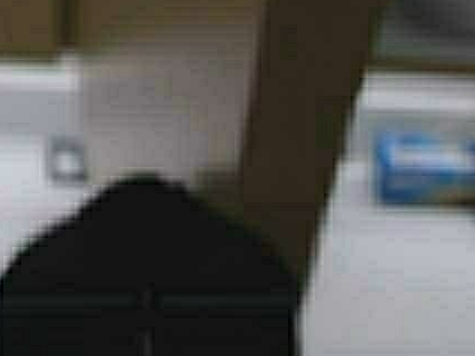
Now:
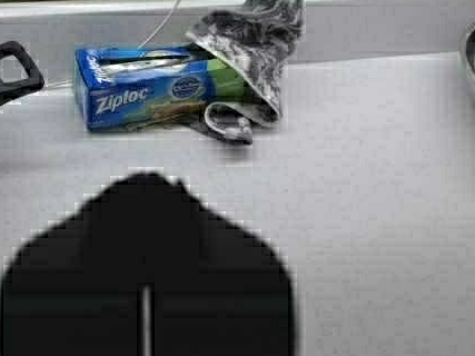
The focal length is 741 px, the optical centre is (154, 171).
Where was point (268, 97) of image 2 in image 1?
out of view
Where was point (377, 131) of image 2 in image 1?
out of view
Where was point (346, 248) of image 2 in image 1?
out of view
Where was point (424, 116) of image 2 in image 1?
out of view
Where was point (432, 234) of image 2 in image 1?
out of view
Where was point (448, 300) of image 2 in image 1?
out of view
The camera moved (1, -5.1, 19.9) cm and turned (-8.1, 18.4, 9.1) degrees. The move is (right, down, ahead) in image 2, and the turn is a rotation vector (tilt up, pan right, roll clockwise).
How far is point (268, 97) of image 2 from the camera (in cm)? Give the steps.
Same point in image 1: out of view, so can't triangulate
Depth ~ 81.2 cm
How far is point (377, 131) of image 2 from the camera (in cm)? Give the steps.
Same point in image 1: out of view, so can't triangulate
Depth ~ 84.9 cm
